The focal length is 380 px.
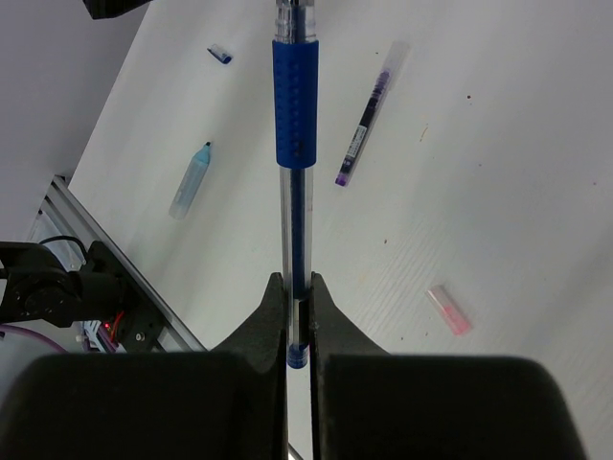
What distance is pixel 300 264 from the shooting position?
0.12 metres

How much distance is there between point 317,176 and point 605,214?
230 millimetres

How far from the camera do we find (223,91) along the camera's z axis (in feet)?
1.52

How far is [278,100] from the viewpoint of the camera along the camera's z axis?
86mm

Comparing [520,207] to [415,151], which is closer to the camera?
[520,207]

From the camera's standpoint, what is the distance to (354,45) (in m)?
0.37

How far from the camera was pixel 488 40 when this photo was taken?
30.5 centimetres

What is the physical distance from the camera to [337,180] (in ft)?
1.16

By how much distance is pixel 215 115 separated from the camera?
18.30 inches

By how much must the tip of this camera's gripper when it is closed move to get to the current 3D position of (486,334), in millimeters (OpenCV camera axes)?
(136, 56, 126)

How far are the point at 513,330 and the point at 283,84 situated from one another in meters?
0.26

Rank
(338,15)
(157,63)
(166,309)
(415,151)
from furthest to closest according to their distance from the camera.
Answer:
(157,63) > (166,309) > (338,15) > (415,151)

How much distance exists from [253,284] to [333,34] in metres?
0.27

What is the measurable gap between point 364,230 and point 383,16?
0.689 ft

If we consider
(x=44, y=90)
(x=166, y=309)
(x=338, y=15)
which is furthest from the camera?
(x=44, y=90)

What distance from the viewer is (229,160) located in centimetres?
44.1

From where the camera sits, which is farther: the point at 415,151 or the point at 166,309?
the point at 166,309

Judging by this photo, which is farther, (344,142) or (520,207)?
(344,142)

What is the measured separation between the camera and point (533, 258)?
26.6 cm

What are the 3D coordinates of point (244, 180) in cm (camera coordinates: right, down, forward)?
(-6.8, -5.7, 42.3)

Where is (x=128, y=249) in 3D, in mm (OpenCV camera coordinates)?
(-245, 26, 519)

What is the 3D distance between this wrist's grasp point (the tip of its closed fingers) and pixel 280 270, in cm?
23.2

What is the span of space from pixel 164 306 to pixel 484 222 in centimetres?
37.1

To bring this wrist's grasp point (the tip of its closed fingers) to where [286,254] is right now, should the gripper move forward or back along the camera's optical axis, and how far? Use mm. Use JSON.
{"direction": "back", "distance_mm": 34}

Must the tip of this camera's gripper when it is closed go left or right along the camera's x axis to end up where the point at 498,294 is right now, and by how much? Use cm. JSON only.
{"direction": "right", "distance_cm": 14.5}

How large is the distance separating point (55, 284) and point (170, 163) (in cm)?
19.9

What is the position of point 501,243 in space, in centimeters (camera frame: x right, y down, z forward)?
(14.7, 1.0, 27.8)
